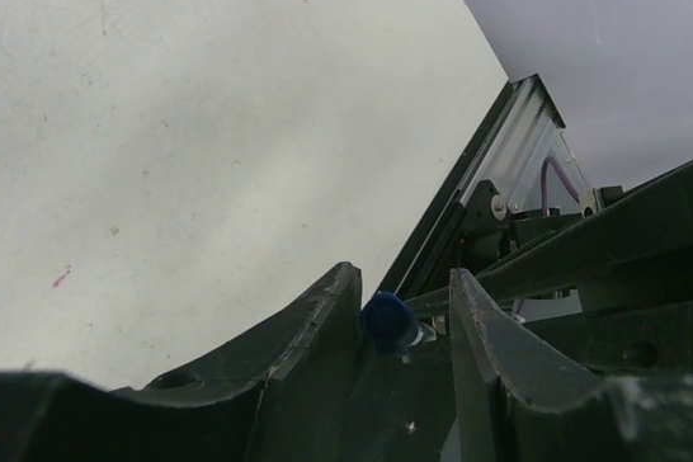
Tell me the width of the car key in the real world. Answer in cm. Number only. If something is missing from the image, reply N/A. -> N/A
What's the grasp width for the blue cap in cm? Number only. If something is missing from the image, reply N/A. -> 1.2
